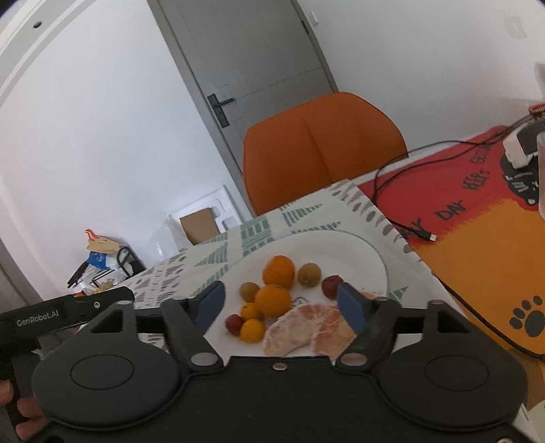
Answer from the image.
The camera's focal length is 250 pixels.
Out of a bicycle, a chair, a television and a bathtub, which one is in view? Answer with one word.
Chair

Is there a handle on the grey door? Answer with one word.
Yes

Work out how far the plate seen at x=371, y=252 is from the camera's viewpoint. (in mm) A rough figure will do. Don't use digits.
Two hundred forty-two millimetres

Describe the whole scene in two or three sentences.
A black gripper reaches over a table where a white plate holds several round, fruit-like items and some pinkish cut pieces. The table is covered with patterned cloth, and a dark cable runs across the right side. Behind it are an orange-brown chair back, white walls and a grey door.

